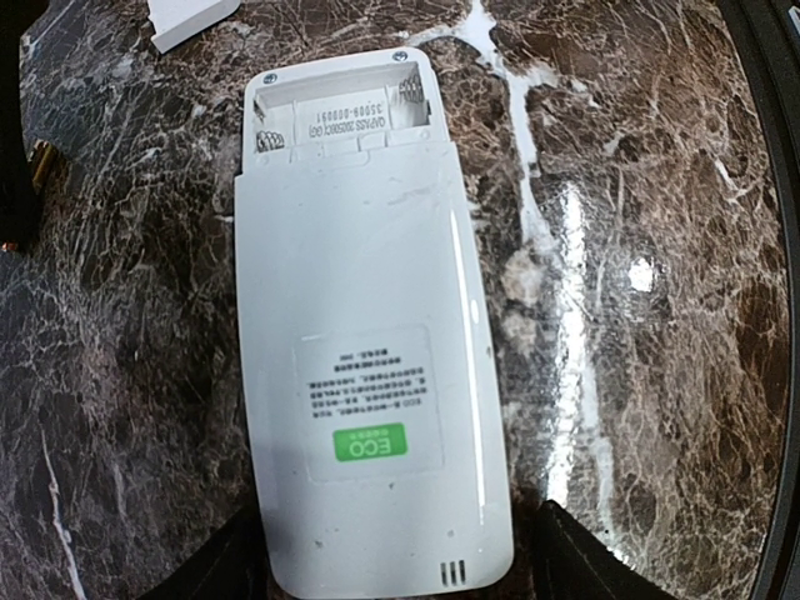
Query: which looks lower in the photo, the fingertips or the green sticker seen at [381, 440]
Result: The fingertips
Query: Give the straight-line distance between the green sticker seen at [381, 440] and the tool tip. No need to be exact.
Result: Approximately 3 cm
